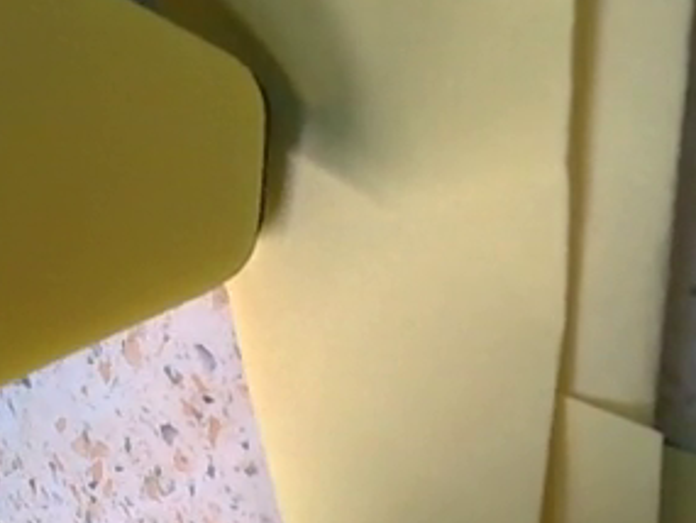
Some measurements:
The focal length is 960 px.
(1) does the camera sit more than 14 cm from point (594, 270)
Yes or no?
Solution: no
(2) Estimate how far point (445, 118) lies from point (438, 353) in the physical scene. Tell me briefly.
Solution: Straight line: 1.7 cm.
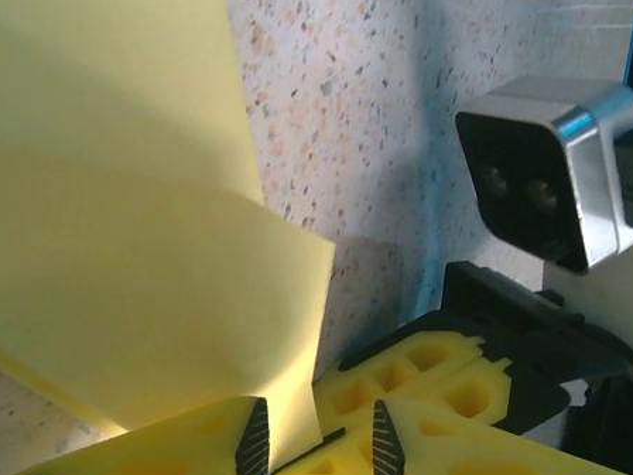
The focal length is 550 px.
(3) does the camera sit more than 9 cm from point (345, 12)
Yes or no?
Solution: yes
(4) Estimate how far point (345, 12) lies from point (283, 262) in the physical scene. Tell me briefly.
Solution: Straight line: 6.0 cm.
